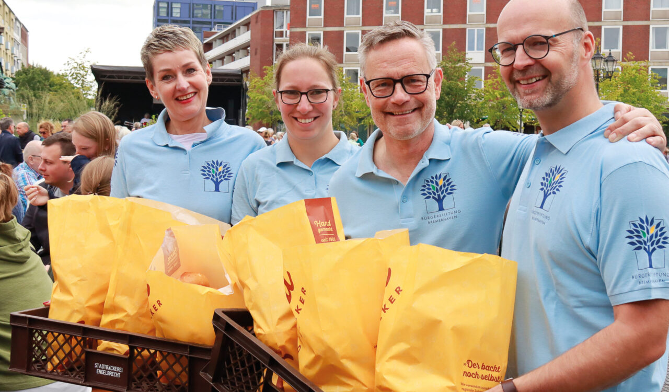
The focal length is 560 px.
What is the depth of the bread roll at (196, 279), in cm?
189.5
